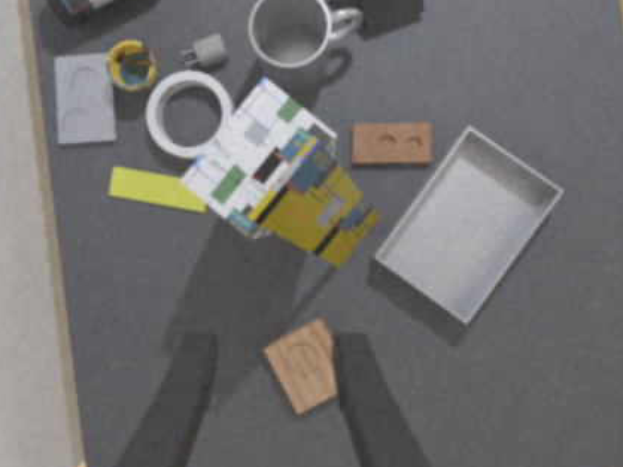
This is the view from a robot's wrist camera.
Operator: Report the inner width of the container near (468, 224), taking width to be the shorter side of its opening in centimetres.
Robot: 11.1
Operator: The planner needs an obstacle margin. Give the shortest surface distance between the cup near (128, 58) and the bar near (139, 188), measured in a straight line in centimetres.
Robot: 8.8
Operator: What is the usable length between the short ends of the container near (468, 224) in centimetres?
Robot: 16.3
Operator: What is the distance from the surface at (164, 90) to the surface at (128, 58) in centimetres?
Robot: 5.9
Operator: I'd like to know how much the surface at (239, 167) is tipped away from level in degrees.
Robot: 0
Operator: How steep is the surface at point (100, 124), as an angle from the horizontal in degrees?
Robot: 0
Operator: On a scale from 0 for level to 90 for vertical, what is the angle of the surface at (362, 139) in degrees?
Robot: 0
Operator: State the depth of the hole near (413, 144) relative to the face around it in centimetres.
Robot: 0.5
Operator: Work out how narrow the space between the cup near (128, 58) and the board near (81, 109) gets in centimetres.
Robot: 1.4
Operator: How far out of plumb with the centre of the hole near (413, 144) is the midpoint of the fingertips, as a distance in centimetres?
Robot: 16.1
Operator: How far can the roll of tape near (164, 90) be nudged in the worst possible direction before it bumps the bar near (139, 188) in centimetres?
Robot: 2.4
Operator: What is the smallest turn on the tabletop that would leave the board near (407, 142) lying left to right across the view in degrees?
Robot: 0
